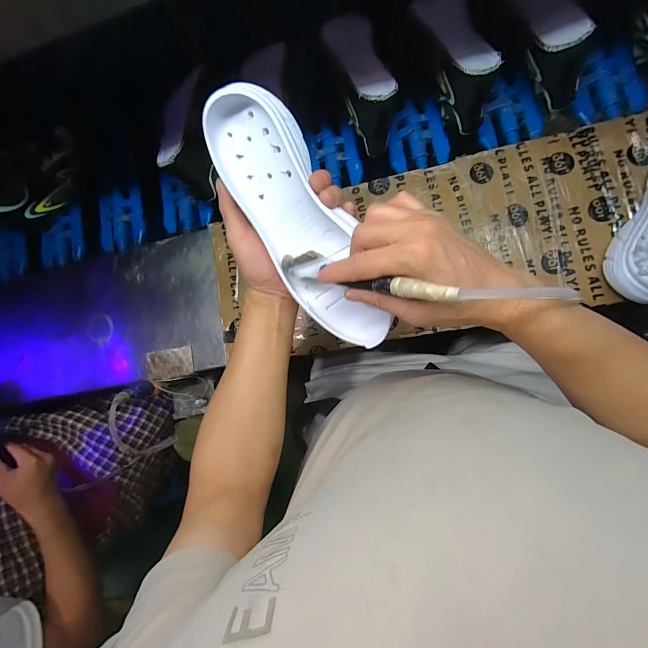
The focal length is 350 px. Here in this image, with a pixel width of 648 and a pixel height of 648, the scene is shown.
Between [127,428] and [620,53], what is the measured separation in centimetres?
110.9

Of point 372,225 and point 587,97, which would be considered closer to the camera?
point 372,225

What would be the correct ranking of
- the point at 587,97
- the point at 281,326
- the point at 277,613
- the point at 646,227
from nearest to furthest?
the point at 277,613 < the point at 281,326 < the point at 646,227 < the point at 587,97

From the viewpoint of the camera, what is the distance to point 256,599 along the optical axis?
0.578 ft

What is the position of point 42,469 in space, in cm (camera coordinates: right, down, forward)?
(-45.3, 23.4, 55.6)

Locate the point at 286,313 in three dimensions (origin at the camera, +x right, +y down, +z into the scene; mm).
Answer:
(-42, -12, 392)

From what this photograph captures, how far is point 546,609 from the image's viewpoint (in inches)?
5.58

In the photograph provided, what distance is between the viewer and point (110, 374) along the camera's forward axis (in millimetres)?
615

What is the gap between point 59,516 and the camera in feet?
1.878

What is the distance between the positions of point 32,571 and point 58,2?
3.657 feet

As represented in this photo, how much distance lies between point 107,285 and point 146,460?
1.310ft

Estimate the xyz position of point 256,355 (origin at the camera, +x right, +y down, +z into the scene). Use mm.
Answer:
(-75, 35, 382)

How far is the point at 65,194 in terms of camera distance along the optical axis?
0.669m

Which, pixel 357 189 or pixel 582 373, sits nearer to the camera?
pixel 582 373

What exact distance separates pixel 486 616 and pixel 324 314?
0.261m

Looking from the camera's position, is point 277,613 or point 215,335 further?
point 215,335

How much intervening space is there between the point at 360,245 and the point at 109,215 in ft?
2.050

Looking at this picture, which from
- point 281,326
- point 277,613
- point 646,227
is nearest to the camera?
point 277,613

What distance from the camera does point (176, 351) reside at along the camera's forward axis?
58.6 cm

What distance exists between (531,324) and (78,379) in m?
0.724

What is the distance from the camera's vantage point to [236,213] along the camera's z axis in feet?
1.145

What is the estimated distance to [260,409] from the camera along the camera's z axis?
37.9 cm

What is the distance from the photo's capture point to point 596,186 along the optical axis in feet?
1.578
